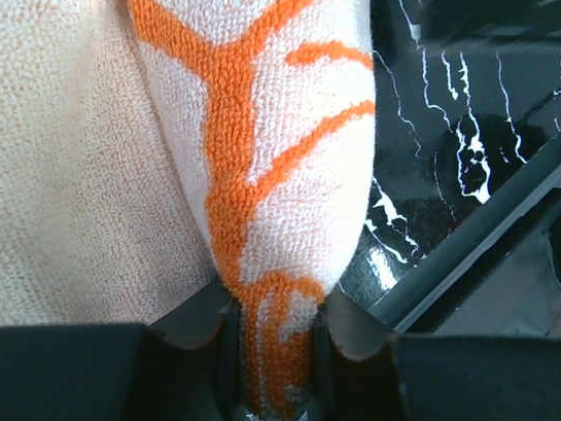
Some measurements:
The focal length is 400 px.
Input: Need depth of the orange towel at x=250, y=149 from the camera. A rough figure will do. Say it as you would aloud.
Output: One hundred four millimetres
Input: What depth does the camera see the spot at x=211, y=16 at? A rough figure will do. Say it as you would aloud.
Output: One hundred one millimetres
Input: between the spot at x=49, y=34 and the spot at x=219, y=392 which is further from camera
Output: The spot at x=49, y=34
Input: How much distance separates the camera from the spot at x=8, y=257? A rough figure will do. Say it as you would aloud.
Output: One hundred seventeen millimetres
Input: Can you tell how far the spot at x=137, y=40 is from the camera? A rough figure will do. Say it as you would aloud.
Output: One hundred fifteen millimetres
Input: I'd like the distance from the camera to the spot at x=218, y=194. A rough figure will do. Say it as you would aloud.
Output: One hundred seven millimetres
